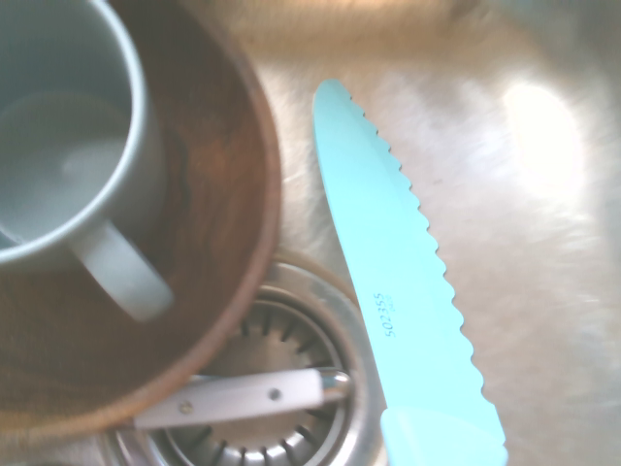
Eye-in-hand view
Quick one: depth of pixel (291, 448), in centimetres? Somewhere near 25.0 centimetres.
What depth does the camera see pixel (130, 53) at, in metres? Close to 0.172 metres.
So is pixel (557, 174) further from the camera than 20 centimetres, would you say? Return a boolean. True
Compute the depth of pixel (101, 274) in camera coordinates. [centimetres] Close to 17.0 centimetres.
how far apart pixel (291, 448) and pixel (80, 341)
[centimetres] roughly 9.8 centimetres
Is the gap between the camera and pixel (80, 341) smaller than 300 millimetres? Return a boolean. True
